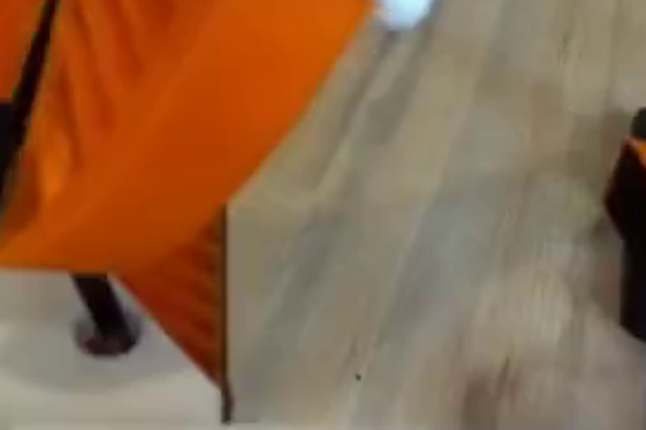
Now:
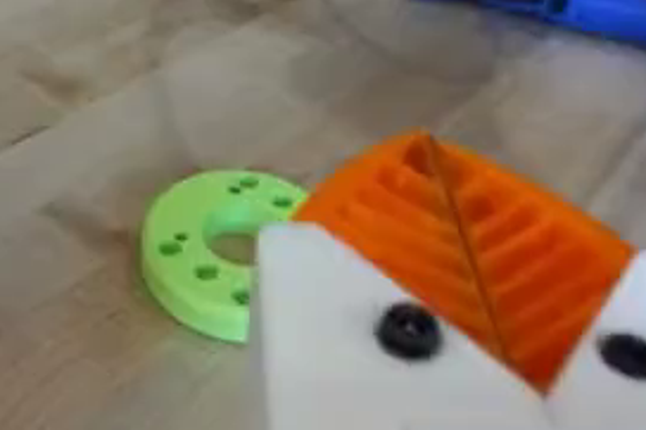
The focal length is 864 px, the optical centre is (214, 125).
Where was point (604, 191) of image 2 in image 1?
[343, 146]
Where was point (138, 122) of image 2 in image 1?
out of view
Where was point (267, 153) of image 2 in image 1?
hidden
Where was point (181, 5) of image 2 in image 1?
out of view
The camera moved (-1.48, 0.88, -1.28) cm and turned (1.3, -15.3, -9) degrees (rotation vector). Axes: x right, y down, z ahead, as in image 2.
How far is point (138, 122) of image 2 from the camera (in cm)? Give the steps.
Match in image 1: out of view, so can't triangulate
Depth ~ 45.9 cm
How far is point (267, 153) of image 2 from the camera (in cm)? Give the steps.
Match in image 1: hidden, so can't triangulate
Depth ~ 44.9 cm
